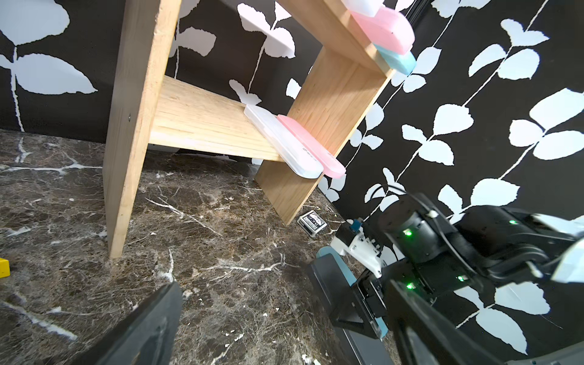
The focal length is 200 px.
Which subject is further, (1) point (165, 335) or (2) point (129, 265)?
(2) point (129, 265)

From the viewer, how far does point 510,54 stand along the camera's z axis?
578 mm

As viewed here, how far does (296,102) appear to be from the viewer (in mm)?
576

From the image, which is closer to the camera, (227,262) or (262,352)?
(262,352)

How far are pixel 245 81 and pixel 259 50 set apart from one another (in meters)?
0.084

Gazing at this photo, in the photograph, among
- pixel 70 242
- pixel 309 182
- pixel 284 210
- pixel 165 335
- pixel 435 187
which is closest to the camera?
pixel 165 335

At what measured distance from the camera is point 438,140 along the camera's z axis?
68.5 cm

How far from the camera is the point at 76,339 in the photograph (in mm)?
229

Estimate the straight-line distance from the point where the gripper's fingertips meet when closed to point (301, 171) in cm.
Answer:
25.7

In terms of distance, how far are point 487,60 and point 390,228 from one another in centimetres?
70.1

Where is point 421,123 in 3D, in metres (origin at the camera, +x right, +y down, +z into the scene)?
(0.475, -0.178, 0.723)

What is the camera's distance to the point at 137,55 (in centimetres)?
21.8

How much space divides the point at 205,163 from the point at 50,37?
35.7 cm

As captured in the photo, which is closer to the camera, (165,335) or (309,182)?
(165,335)

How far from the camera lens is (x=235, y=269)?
0.396m

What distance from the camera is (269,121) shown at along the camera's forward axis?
41.5 cm

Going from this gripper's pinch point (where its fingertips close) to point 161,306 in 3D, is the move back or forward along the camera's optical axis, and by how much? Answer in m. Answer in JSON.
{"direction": "back", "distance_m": 0.019}

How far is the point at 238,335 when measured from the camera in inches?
12.30

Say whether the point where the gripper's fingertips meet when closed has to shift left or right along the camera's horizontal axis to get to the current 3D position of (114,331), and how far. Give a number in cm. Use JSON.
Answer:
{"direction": "left", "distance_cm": 5.0}

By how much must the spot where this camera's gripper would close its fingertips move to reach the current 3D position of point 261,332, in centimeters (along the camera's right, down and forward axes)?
(-4.1, 18.6, 23.7)

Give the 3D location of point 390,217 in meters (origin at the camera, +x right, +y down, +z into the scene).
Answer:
(0.140, 0.050, 0.275)

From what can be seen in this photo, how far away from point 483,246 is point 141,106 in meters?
0.400

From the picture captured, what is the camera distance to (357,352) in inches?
12.37

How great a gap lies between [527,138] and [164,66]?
0.838 m

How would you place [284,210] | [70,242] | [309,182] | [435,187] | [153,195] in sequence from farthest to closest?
[435,187] > [284,210] > [309,182] > [153,195] > [70,242]

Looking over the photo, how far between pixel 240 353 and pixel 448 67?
3.021ft

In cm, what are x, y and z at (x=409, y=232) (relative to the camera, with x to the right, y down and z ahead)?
(14.8, 6.2, 24.7)
